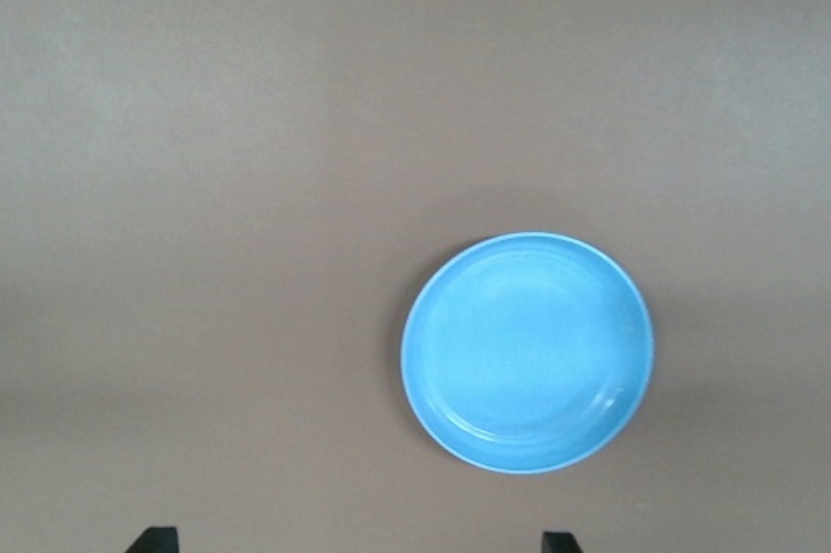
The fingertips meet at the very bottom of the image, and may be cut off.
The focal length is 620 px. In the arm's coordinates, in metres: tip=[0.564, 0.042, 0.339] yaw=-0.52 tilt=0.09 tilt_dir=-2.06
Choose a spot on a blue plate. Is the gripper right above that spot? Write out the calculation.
Blue plate: pixel (526, 339)
Where the gripper would land: (387, 308)
Gap right in the image ≈ 0.112 m
Gap up in the image ≈ -0.026 m
Image right, in the arm's axes = (cos(yaw), sin(yaw)) = (cos(-0.52), sin(-0.52)) = (0.868, -0.497)
Image up, in the arm's axes = (-sin(yaw), cos(yaw)) = (0.497, 0.868)
Move = gap right * image right + gap up * image up = 0.112 * (0.868, -0.497) + (-0.026) * (0.497, 0.868) = (0.084, -0.078) m
Target = tip + move = (0.564, 0.042) + (0.084, -0.078) = (0.648, -0.036) m
Length of the move = sqrt(0.084^2 + (-0.078)^2) = 0.115 m
Lined up (within 0.02 m)? 0.115 >= 0.02, so no
